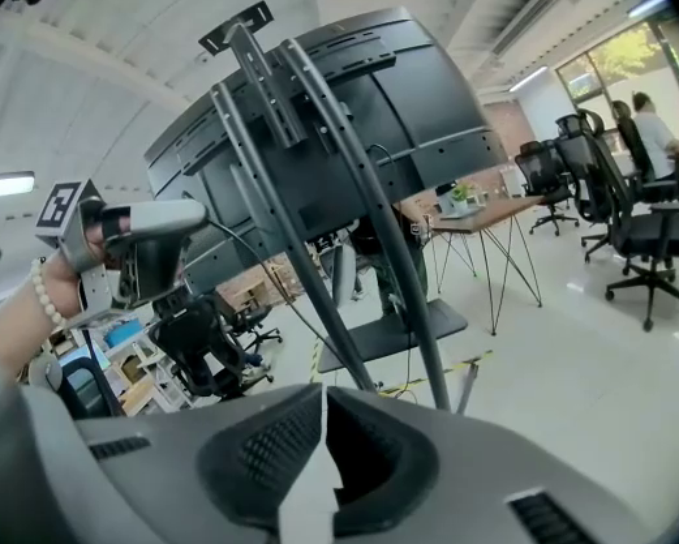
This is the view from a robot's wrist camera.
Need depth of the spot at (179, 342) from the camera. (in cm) 107.4 cm
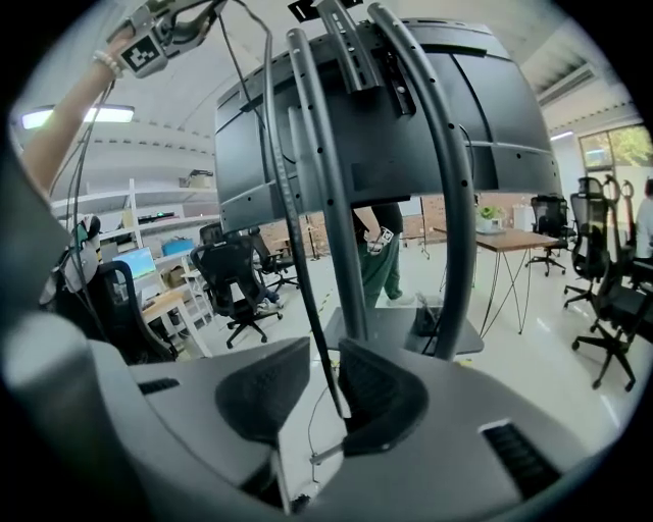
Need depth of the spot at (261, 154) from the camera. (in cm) 41.0 cm
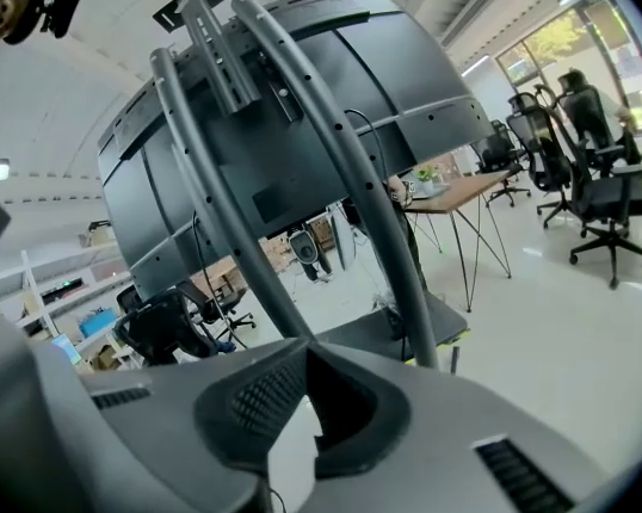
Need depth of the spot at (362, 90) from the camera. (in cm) 30.0 cm
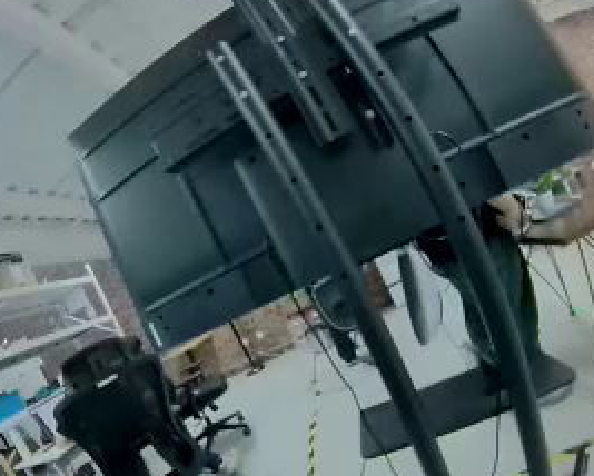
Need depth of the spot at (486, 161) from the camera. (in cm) 64.9 cm
